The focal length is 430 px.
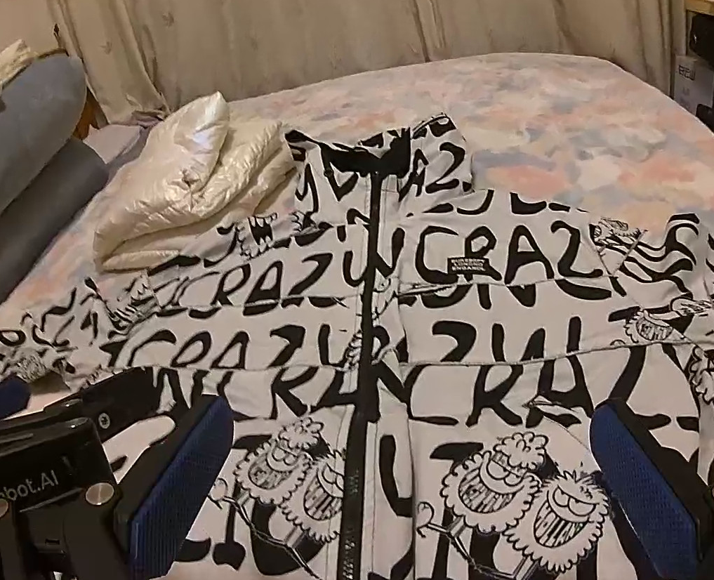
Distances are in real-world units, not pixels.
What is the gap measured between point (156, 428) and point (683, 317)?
1.591 feet

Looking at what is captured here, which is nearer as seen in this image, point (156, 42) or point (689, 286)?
point (689, 286)

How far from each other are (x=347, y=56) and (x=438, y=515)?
168.4cm

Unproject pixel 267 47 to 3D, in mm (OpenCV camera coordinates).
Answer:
(-388, -981, 1552)

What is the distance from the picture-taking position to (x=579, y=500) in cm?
20.3

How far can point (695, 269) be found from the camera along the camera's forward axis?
38.6cm

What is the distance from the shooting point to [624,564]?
16.1cm

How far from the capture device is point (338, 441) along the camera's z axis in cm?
28.3

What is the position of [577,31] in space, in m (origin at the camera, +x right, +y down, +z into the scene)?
(0.808, -0.977, 1.265)

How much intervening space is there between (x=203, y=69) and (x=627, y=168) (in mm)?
1713

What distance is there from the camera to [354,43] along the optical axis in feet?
4.911

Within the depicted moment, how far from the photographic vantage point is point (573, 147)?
658mm

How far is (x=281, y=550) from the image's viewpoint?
0.225m

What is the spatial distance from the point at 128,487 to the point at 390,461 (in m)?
0.210

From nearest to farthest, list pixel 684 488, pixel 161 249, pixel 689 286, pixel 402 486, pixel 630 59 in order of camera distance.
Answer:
pixel 684 488, pixel 402 486, pixel 689 286, pixel 161 249, pixel 630 59

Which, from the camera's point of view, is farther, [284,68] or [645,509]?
[284,68]

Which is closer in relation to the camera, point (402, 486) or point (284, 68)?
point (402, 486)

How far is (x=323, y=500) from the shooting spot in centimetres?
24.7

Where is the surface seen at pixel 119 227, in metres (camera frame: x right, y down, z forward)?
(-0.390, -0.097, 0.628)

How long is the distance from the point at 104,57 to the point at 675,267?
227.0cm

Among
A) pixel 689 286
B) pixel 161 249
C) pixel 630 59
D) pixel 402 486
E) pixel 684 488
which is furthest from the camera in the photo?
pixel 630 59

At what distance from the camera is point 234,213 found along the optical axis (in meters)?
0.651

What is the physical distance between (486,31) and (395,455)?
161.2cm
